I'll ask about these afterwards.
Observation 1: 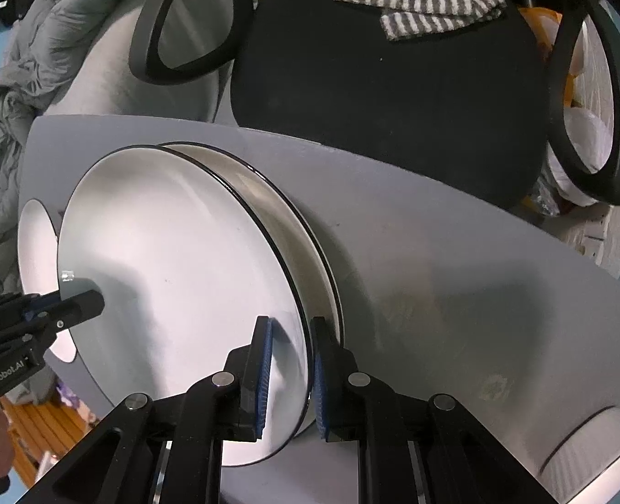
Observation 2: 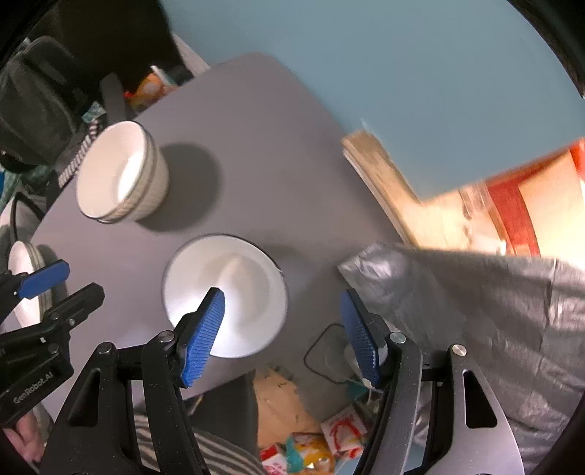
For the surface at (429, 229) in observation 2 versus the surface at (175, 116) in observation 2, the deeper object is the surface at (175, 116) in observation 2.
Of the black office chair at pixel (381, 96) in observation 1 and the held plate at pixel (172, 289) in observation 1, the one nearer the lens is the held plate.
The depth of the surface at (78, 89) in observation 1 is 47.2 centimetres.
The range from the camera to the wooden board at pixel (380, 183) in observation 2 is 19.9 centimetres.
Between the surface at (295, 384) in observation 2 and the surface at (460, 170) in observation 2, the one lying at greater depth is the surface at (295, 384) in observation 2.
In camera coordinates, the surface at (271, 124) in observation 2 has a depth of 24.1 centimetres.
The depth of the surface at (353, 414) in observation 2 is 73.0 centimetres.
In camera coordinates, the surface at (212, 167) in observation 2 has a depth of 23.4 centimetres.
